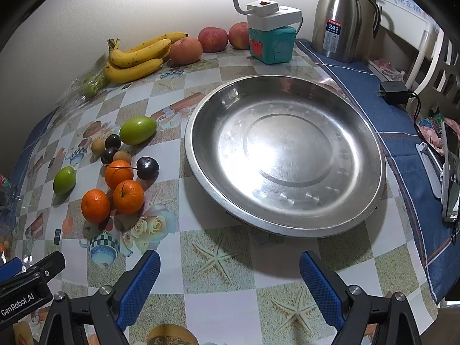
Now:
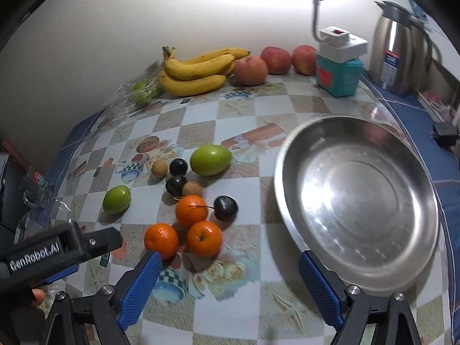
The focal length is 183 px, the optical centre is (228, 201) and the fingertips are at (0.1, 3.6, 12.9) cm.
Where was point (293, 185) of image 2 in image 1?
[207, 140]
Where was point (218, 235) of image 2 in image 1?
[139, 192]
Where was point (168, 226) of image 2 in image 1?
[100, 191]
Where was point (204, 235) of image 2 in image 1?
[124, 191]
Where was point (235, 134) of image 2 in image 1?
[163, 107]
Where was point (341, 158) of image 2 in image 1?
[264, 113]
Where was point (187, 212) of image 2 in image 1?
[111, 174]
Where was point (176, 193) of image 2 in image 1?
[109, 164]
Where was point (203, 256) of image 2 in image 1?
[127, 213]
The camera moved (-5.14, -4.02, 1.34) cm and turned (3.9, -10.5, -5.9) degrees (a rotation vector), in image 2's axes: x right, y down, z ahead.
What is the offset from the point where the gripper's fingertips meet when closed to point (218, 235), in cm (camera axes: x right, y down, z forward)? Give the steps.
Same point in image 1: (139, 192)
Lens distortion: too large to triangulate
Depth by eye ≈ 17.8 cm
Right of the camera = (x - centre x) * depth / focal length = (218 - 228) * 17.8 / 183 = -1.0 cm
Down from the camera = (y - centre y) * depth / focal length = (235 - 201) * 17.8 / 183 = 3.3 cm
Offset = (right, down, depth) - fingertips = (-1.0, 3.3, 17.8) - (0.1, 3.6, 12.9) = (-1.1, -0.3, 4.9) cm
Would closing now pinch that exact spot? no
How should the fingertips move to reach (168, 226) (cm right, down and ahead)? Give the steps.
Same point in image 1: (100, 191)
Lens distortion: too large to triangulate
Depth by eye ≈ 18.9 cm
Right of the camera ≈ -6.5 cm
Down from the camera ≈ 2.7 cm
Offset = (right, down, depth) - fingertips = (-6.5, 2.7, 18.9) - (0.1, 3.6, 12.9) = (-6.6, -0.9, 6.0) cm
Would closing now pinch that exact spot? no
